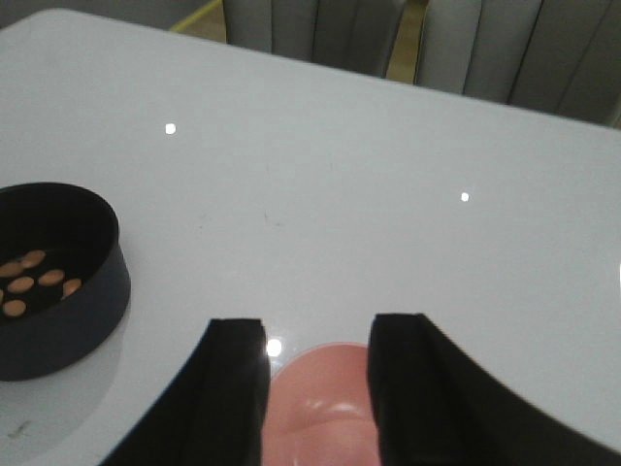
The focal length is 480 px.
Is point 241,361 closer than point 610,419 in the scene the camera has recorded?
Yes

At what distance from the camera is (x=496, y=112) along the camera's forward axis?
79.2 cm

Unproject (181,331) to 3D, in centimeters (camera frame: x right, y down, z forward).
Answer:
(-12.1, 10.5, 46.0)

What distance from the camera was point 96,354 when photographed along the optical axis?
0.437 metres

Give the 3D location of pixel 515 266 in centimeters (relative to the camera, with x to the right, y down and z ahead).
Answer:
(23.4, 5.0, 54.2)

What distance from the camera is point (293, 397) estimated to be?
0.406 m

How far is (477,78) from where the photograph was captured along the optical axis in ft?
3.859

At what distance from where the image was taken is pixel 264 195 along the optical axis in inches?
24.27

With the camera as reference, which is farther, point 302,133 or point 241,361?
point 302,133

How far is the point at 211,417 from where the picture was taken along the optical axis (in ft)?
0.256

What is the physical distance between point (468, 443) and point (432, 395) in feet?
0.041

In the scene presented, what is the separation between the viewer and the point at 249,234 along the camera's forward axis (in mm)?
563

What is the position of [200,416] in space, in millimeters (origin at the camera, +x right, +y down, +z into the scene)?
(-18, 32, 79)

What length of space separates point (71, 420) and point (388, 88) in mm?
680

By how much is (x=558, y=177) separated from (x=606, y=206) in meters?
0.072

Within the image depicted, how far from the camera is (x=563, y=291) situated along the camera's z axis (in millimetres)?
516

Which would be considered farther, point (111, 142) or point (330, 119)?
point (330, 119)

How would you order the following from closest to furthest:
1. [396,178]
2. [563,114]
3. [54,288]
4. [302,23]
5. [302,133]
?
[54,288], [396,178], [302,133], [563,114], [302,23]

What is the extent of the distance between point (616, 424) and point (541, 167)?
0.378m

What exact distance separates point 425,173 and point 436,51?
0.569m

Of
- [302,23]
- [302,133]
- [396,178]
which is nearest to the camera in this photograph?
[396,178]

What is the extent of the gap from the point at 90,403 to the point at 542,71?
114.1 cm

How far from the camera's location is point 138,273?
20.11 inches
